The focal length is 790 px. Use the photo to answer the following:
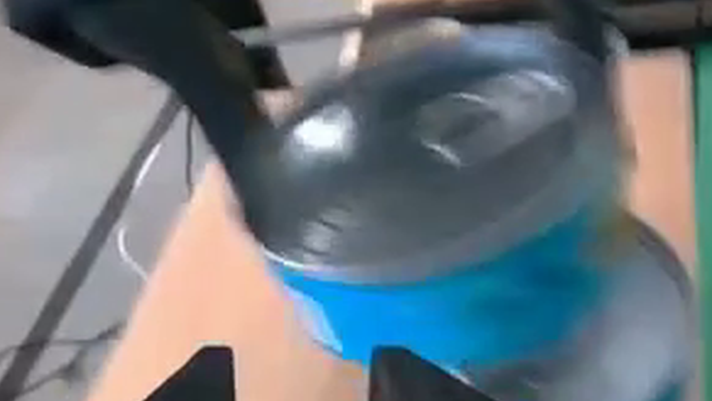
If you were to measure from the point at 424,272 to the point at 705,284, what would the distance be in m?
0.321

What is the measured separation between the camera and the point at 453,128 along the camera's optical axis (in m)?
0.180

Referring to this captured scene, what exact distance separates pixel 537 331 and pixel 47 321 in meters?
1.823

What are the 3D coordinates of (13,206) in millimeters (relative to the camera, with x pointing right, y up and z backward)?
(-992, -15, -2178)

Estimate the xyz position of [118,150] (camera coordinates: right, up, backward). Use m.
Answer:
(-0.689, 0.147, -2.233)

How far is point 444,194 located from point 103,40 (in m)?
0.096

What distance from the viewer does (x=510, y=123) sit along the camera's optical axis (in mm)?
175

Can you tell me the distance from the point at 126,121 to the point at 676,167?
206.3 centimetres

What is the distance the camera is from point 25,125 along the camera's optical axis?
8.192 ft

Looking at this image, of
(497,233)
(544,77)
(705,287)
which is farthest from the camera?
(705,287)

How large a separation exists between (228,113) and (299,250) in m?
0.057

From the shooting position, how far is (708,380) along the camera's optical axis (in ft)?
1.272

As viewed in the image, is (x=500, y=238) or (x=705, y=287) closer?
(x=500, y=238)

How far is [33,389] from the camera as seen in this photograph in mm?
1656

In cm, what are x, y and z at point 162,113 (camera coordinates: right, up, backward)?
(-57.1, 25.6, -229.1)

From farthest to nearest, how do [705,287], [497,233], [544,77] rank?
1. [705,287]
2. [544,77]
3. [497,233]

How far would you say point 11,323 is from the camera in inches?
71.82

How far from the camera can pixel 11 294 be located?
1.901 metres

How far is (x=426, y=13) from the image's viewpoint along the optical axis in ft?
2.127

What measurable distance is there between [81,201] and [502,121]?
2082 millimetres

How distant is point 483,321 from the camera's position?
15.9 centimetres

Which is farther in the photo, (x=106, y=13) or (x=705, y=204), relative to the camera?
(x=705, y=204)

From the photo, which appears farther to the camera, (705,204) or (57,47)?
(705,204)
